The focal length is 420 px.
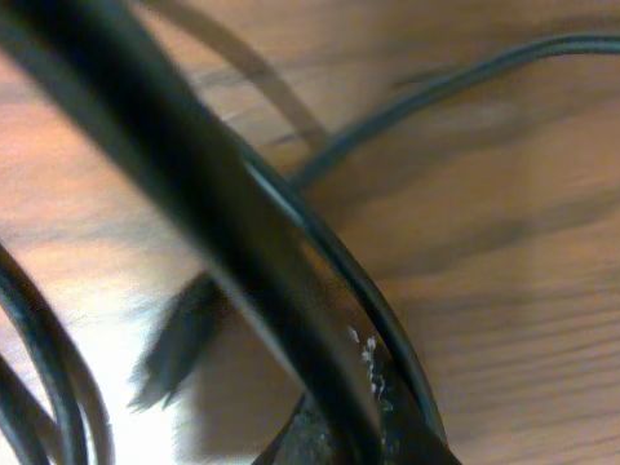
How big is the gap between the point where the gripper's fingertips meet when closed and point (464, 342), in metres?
0.030

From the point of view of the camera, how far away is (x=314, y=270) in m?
0.091

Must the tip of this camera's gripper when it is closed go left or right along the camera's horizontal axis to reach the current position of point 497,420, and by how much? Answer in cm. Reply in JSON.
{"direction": "right", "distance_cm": 3.8}

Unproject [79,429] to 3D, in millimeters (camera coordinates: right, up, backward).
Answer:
(-48, -41, -91)

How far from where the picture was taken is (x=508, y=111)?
0.093 metres

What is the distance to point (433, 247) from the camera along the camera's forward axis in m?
0.093

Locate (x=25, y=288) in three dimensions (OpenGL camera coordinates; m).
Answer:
(-0.057, -0.011, -0.088)

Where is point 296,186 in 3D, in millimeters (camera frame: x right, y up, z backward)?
(-3, 10, -89)

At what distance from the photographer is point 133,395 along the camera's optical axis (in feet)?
0.300

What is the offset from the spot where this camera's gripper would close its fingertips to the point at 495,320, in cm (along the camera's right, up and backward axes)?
(3.6, 1.4, -0.1)

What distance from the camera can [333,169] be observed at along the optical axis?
0.091 metres

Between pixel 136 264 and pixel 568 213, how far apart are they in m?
0.098

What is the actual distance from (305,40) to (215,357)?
70 mm

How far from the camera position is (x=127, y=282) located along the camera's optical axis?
9.0 cm

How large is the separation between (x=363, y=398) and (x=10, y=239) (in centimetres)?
7.6

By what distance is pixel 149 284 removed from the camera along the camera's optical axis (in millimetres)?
90

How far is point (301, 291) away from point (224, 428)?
0.035m

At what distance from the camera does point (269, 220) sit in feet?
0.292

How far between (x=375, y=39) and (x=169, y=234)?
6.0 centimetres

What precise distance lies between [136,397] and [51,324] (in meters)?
0.023

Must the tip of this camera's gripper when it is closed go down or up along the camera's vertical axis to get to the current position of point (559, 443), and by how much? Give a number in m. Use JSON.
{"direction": "down", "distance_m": 0.018}

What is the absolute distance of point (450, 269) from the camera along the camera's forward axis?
9.4cm
